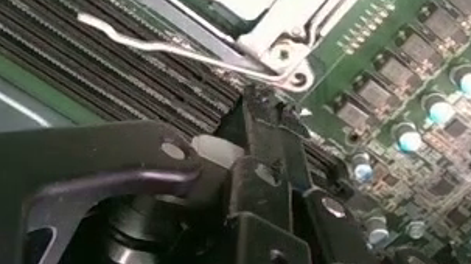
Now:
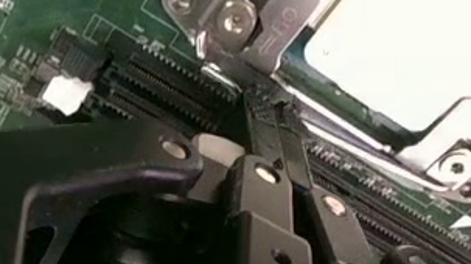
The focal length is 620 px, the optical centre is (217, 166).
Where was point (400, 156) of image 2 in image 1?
[238, 43]
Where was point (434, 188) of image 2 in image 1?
[270, 78]
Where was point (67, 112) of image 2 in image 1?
out of view
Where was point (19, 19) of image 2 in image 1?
out of view
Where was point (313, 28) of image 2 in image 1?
out of view
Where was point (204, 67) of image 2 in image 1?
out of view
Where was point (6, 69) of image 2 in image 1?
out of view
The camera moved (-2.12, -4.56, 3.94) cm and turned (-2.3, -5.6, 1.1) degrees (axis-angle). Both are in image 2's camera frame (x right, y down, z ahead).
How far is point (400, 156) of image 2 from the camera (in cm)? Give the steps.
Match in image 1: (238, 43)
Lens distortion: small
With the camera's turn undone = (238, 43) rotated by (2.3, 5.6, -1.1) degrees = (297, 15)
Disparity in y = 15 - 156 = -141 px
Pixels from centre = 15 - 166 = -151 px
Depth = (focal length × move down - pixels from centre × move ahead) / disparity = (620 × (-4.56) - (-151) × 3.94) / (-141) = (-2827.2 - (-594.94)) / (-141) = -2232.26 / (-141) = 15.8 cm
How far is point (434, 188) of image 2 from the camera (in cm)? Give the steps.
Match in image 1: (270, 78)
Lens distortion: small
With the camera's turn undone = (270, 78) rotated by (2.3, 5.6, -1.1) degrees = (330, 49)
Disparity in y = 49 - 188 = -139 px
Pixels from centre = 49 - 166 = -117 px
Depth = (focal length × move down - pixels from centre × move ahead) / disparity = (620 × (-4.56) - (-117) × 3.94) / (-139) = (-2827.2 - (-460.98)) / (-139) = -2366.22 / (-139) = 17.0 cm
